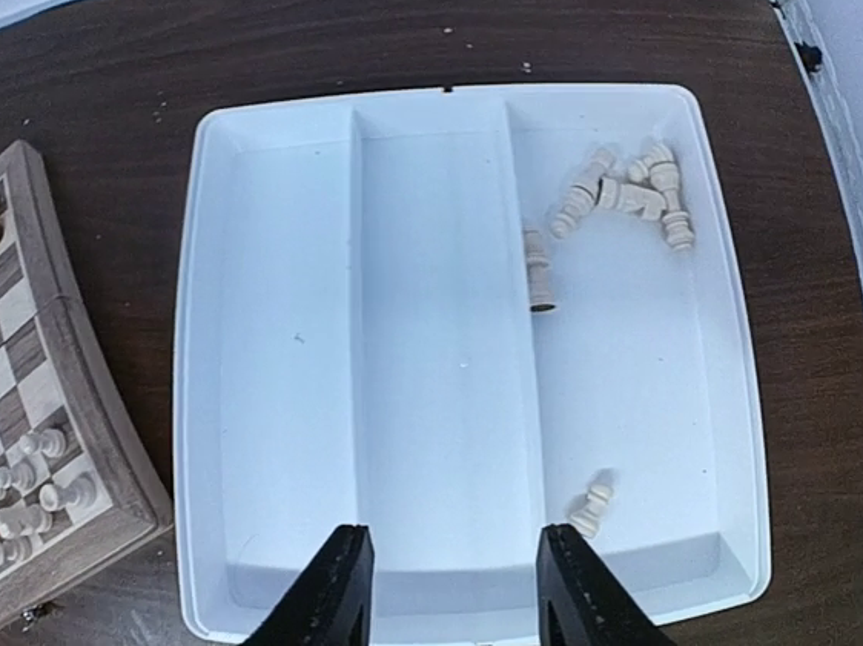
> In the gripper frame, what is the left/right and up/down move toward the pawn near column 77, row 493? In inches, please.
7.5 inches to the left, 3.9 inches down
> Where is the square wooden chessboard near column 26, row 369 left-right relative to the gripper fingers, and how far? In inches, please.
9.7 inches to the left
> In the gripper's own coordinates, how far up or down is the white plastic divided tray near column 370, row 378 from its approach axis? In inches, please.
2.4 inches down
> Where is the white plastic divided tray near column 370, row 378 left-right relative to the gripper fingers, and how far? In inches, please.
1.5 inches to the left
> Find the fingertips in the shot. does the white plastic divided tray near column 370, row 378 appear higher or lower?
higher
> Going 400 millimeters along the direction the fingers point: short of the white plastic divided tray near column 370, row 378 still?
no
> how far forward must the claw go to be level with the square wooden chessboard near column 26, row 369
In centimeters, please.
about 12.7 centimeters
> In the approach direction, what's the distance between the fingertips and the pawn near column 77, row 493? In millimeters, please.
about 79 millimeters
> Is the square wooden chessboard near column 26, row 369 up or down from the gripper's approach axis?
down
